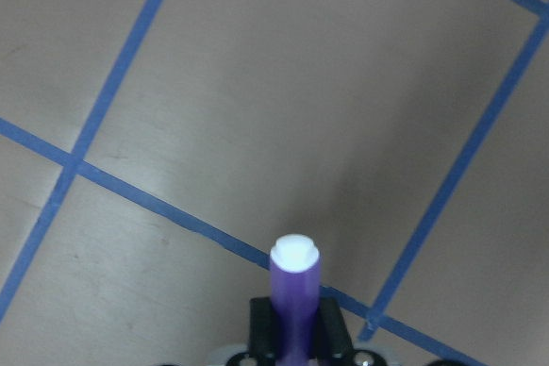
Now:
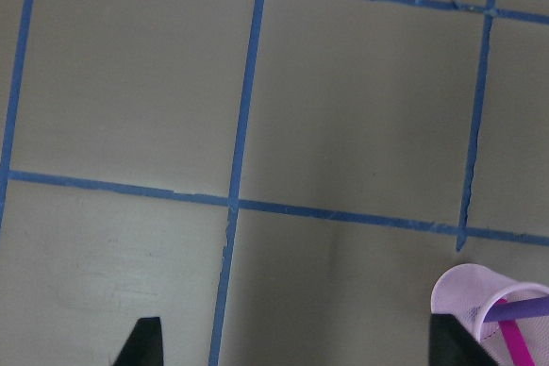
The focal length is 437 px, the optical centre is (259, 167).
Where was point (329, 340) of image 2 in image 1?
out of view
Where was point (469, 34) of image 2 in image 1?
out of view
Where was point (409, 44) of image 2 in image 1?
out of view
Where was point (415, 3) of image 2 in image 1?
out of view
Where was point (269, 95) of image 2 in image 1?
[424, 163]
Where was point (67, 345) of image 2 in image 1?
out of view
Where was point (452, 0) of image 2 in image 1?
out of view
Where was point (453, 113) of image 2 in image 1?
out of view
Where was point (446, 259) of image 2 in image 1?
out of view
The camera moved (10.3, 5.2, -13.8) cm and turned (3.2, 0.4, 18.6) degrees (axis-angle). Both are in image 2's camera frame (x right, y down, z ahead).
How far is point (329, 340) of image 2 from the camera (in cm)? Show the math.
Same point in image 1: out of view, so can't triangulate
Estimated depth ≈ 45.8 cm
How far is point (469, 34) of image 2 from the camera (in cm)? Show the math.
Same point in image 1: out of view, so can't triangulate
Estimated depth ≈ 46.2 cm
